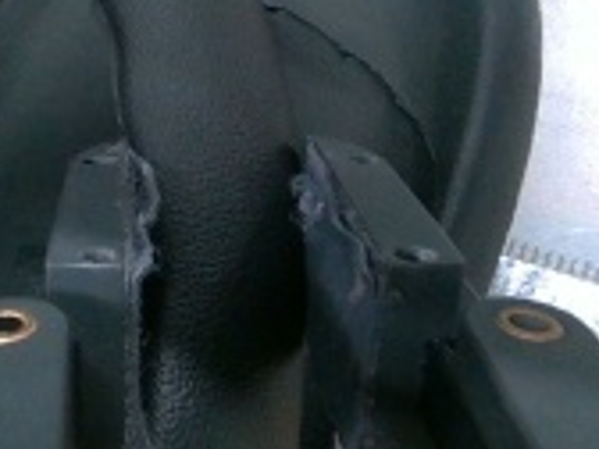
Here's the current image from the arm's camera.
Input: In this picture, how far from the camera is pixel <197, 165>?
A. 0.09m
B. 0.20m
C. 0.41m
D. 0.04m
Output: A. 0.09m
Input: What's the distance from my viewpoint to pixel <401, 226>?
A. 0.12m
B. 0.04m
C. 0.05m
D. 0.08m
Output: D. 0.08m
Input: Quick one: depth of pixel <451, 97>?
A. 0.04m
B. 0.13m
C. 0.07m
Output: B. 0.13m
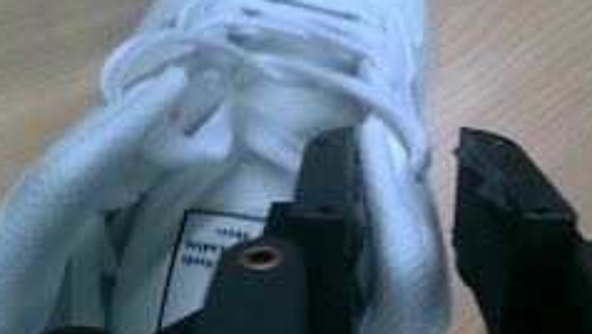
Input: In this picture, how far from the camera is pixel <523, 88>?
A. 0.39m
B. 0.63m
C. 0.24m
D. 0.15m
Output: C. 0.24m
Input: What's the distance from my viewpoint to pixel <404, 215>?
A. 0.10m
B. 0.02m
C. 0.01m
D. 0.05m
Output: A. 0.10m
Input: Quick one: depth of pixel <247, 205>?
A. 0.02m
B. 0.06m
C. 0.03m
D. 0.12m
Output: D. 0.12m
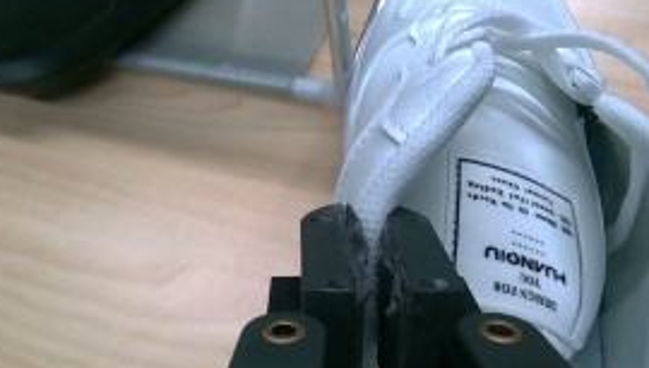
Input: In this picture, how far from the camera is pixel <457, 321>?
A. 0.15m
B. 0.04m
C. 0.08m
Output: C. 0.08m
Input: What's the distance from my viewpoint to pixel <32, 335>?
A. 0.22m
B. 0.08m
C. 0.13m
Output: A. 0.22m
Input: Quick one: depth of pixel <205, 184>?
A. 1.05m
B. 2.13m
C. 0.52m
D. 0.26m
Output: D. 0.26m
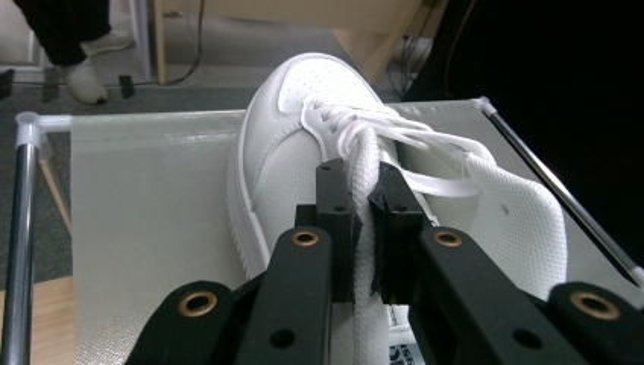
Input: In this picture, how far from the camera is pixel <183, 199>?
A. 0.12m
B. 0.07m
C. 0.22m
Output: C. 0.22m
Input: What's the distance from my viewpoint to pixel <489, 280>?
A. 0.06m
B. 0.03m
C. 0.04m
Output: A. 0.06m
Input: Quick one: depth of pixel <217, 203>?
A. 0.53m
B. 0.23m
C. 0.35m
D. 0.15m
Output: B. 0.23m
